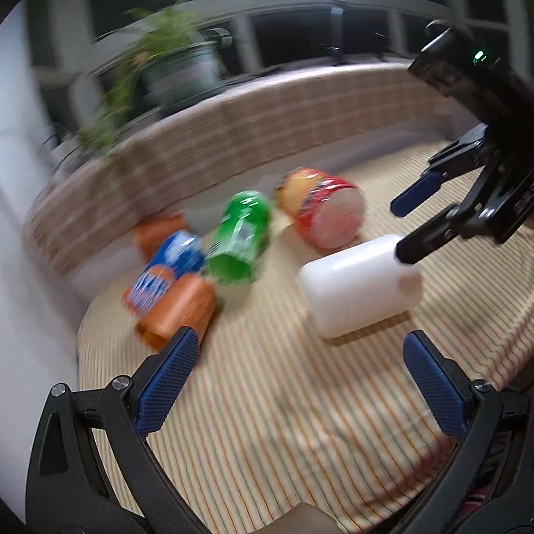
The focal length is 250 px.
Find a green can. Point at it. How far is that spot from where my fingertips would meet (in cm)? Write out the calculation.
Where the fingertips would meet: pixel (297, 326), depth: about 13.1 cm
Green can: pixel (240, 238), depth: about 28.8 cm
Ahead = object depth - fingertip depth = 28.8 - 13.1 = 15.7 cm
Right of the fingertips: about -6.6 cm
Down from the fingertips: about -6.0 cm
Total distance = sqrt(ahead^2 + right^2 + down^2) = sqrt(15.7^2 + (-6.6)^2 + (-6.0)^2) = 18.1 cm
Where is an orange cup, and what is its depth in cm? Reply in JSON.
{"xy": [178, 308], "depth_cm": 22.7}
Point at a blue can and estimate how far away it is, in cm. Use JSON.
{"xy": [162, 267], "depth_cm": 27.6}
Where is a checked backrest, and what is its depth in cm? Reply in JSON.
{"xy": [256, 123], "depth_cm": 35.7}
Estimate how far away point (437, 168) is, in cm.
18.8
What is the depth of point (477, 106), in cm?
10.2
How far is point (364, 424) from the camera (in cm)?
17.2
